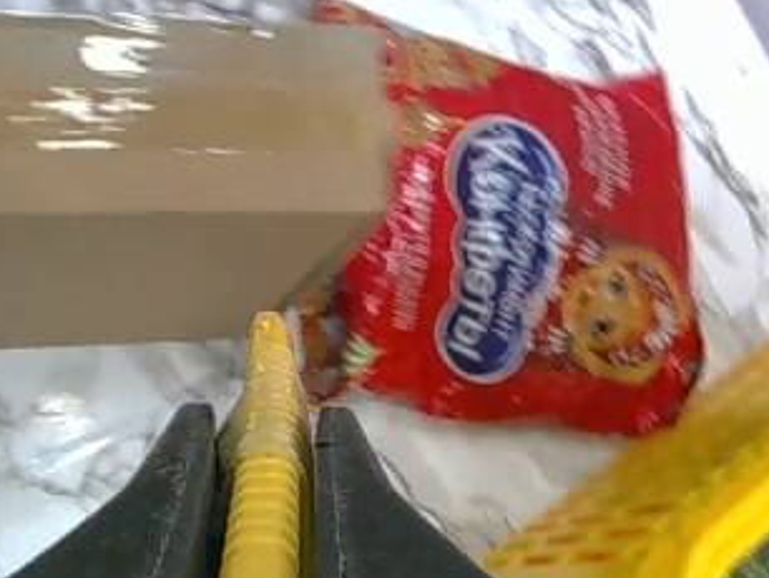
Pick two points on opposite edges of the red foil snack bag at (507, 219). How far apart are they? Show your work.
Real span ≈ 17.7 cm
Endpoints: (496, 419), (516, 65)
Span in the image = sqrt((516 - 496)^2 + (419 - 65)^2) = 355 px
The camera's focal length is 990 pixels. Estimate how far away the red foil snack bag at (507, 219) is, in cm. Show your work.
Distance from the camera = focal length * real span / span in the image = 990 * 17.7 / 355 = 49.4 cm
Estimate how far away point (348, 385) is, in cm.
45.0
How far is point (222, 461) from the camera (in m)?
0.129
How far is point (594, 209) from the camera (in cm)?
48.6
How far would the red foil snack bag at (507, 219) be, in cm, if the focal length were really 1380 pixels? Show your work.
Distance from the camera = focal length * real span / span in the image = 1380 * 17.7 / 355 = 68.8 cm
